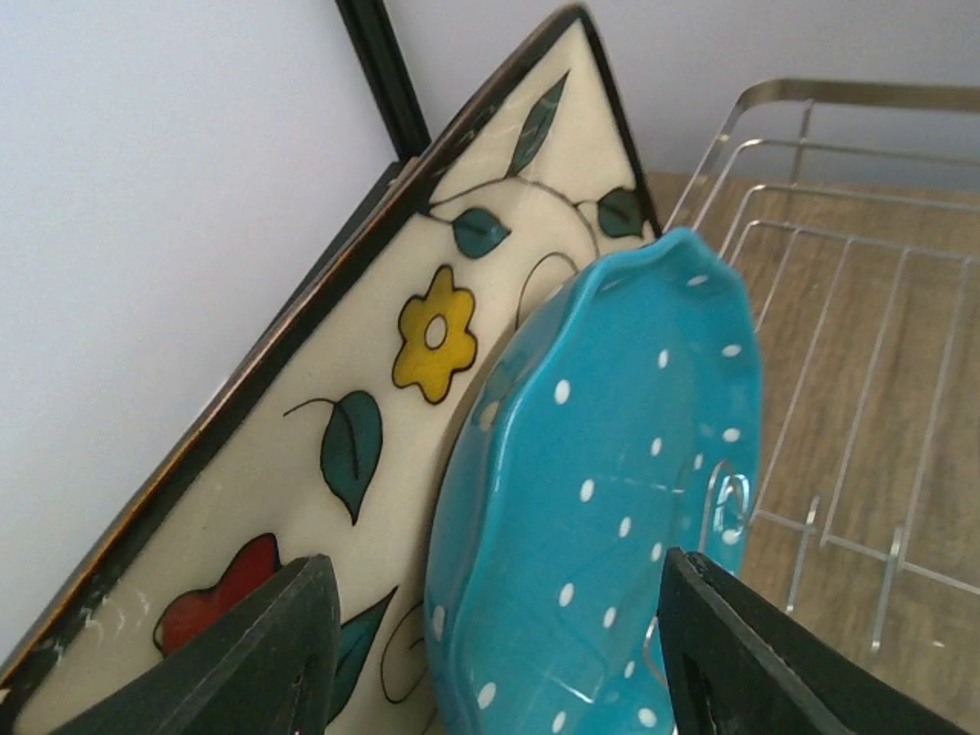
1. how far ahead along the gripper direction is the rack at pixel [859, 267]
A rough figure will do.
approx. 30 centimeters
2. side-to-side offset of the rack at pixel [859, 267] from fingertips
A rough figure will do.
23 centimeters right
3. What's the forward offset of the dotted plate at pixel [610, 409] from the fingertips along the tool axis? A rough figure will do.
approx. 10 centimeters
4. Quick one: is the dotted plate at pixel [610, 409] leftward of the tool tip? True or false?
false
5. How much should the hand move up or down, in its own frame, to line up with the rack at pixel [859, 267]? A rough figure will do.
3 centimeters down
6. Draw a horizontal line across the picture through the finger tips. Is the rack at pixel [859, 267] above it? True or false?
true
